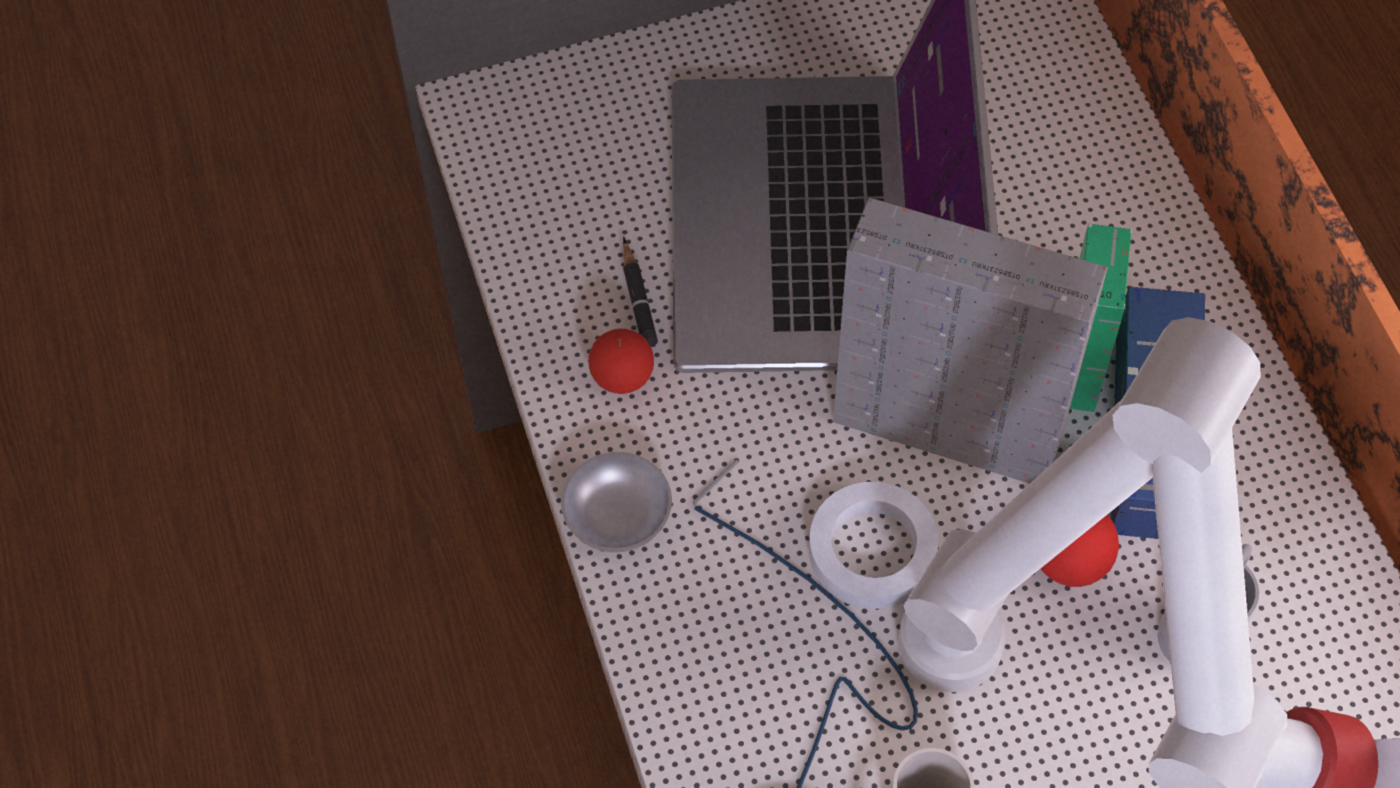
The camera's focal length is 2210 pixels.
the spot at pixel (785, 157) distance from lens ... 2.2 metres
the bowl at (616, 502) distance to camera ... 2.0 metres
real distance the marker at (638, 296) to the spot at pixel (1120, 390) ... 0.5 metres
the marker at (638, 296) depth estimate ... 2.1 metres
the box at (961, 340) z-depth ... 1.8 metres
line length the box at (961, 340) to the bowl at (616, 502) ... 0.4 metres
